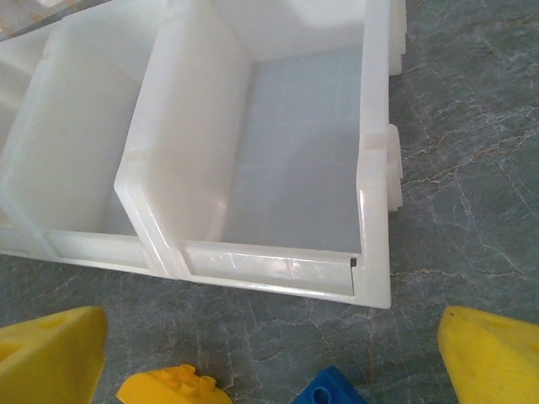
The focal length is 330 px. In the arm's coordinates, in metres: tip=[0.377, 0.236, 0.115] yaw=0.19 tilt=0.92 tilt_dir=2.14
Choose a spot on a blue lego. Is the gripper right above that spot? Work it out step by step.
Blue lego: pixel (328, 391)
Spot straight below the gripper: (351, 325)
Error right in the image ≈ -0.006 m
Error up in the image ≈ -0.028 m
Image right, in the arm's axes = (cos(yaw), sin(yaw)) = (cos(0.19), sin(0.19)) = (0.982, 0.189)
Image up, in the arm's axes = (-sin(yaw), cos(yaw)) = (-0.189, 0.982)
Move = error right × image right + error up × image up = -0.006 × (0.982, 0.189) + (-0.028) × (-0.189, 0.982) = (-0.001, -0.029) m
Target = tip + move = (0.377, 0.236) + (-0.001, -0.029) = (0.376, 0.207) m
Length of the move = √((-0.001)² + (-0.029)²) = 0.029 m
Lined up (within 0.02 m)? 0.029 ≥ 0.02, so no
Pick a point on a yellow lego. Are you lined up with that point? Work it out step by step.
Yellow lego: pixel (173, 389)
Spot straight below the gripper: (351, 325)
Error right in the image ≈ -0.089 m
Error up in the image ≈ -0.032 m
Image right, in the arm's axes = (cos(yaw), sin(yaw)) = (cos(0.19), sin(0.19)) = (0.982, 0.189)
Image up, in the arm's axes = (-sin(yaw), cos(yaw)) = (-0.189, 0.982)
Move = error right × image right + error up × image up = -0.089 × (0.982, 0.189) + (-0.032) × (-0.189, 0.982) = (-0.081, -0.048) m
Target = tip + move = (0.377, 0.236) + (-0.081, -0.048) = (0.296, 0.188) m
Length of the move = √((-0.081)² + (-0.048)²) = 0.094 m
Lined up (within 0.02 m)? 0.094 ≥ 0.02, so no
